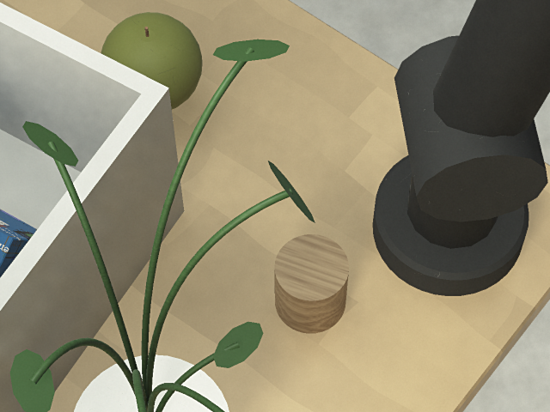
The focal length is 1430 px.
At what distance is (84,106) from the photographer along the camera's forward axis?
3.312 ft

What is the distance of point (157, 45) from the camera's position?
108.4cm

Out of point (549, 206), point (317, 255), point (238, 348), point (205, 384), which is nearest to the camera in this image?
point (238, 348)

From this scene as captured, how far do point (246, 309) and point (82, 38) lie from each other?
0.28 meters

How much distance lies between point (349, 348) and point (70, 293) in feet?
0.69

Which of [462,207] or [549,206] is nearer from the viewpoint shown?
[462,207]

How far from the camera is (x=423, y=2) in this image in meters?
2.28

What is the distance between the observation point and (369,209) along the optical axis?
109.7 cm

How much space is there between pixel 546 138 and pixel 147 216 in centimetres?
124.2

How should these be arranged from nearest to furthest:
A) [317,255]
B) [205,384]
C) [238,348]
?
1. [238,348]
2. [205,384]
3. [317,255]

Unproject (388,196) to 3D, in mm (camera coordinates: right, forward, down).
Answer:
(84, 1062, -7)

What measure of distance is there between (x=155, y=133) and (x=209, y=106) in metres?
0.26

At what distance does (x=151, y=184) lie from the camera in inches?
39.58

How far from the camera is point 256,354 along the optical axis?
103.9 centimetres

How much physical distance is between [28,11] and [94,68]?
25.7 cm

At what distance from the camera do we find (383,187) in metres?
1.07

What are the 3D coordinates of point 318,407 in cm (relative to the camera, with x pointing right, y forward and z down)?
(3.1, 101.9, 14.4)

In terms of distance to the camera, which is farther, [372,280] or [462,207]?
[372,280]

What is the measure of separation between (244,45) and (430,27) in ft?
5.16

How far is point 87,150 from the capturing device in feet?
3.51

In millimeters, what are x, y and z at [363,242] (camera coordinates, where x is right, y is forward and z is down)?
(67, 1083, 28)

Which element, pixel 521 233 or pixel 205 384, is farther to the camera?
pixel 521 233

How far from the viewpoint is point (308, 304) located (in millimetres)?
1003
